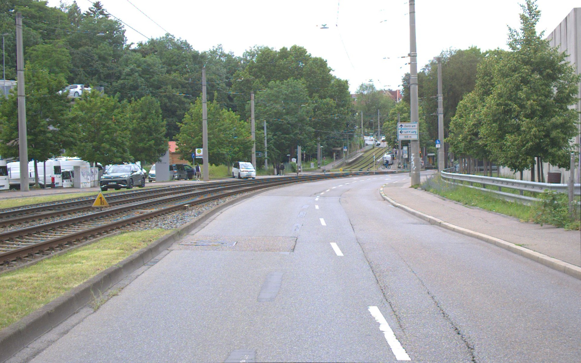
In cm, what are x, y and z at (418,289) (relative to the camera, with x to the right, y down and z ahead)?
(162, 138, 1293)

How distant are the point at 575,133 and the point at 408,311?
2666 cm

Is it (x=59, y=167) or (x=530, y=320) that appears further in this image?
(x=59, y=167)

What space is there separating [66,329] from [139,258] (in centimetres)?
549

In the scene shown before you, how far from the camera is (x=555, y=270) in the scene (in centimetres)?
1526

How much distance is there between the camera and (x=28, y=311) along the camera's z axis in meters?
9.59

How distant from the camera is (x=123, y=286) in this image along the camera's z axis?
41.9 feet

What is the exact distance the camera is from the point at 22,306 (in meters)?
9.97

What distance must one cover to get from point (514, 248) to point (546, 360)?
34.4 ft

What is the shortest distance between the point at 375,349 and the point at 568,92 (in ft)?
97.0

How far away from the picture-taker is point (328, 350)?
341 inches

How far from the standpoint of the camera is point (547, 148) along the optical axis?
36.1 metres

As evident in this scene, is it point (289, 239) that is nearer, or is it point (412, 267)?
point (412, 267)

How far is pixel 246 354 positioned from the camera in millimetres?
8366

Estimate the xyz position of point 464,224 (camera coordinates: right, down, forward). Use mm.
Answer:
(4377, 1149, 25801)

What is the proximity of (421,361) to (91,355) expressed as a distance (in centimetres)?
263

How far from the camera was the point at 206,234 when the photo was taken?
22.1 m

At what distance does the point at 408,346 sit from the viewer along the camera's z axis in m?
8.92

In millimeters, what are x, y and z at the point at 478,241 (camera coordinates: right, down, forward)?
(3855, 1279, 21003)

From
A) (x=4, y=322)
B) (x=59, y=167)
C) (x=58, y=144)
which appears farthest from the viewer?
(x=59, y=167)

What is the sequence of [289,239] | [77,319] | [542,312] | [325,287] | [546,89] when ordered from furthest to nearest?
[546,89], [289,239], [325,287], [542,312], [77,319]

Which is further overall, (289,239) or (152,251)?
(289,239)

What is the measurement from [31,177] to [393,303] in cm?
5587
